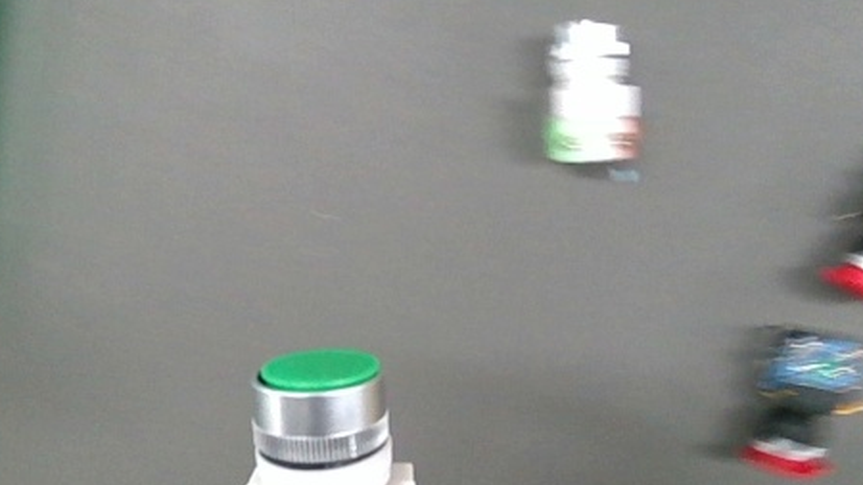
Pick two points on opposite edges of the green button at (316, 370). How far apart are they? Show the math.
True span ≈ 2.4 cm
Opposite edges: (261, 370), (378, 370)
Span in pixels = 378 - 261 = 117 px
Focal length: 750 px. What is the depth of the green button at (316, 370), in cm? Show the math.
Depth = focal length * true span / span in pixels = 750 * 2.4 / 117 = 15.4 cm
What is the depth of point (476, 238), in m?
0.398
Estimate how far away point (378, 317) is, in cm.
41.4
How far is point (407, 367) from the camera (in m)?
0.420
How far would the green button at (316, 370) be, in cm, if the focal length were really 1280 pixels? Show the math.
Depth = focal length * true span / span in pixels = 1280 * 2.4 / 117 = 26.3 cm
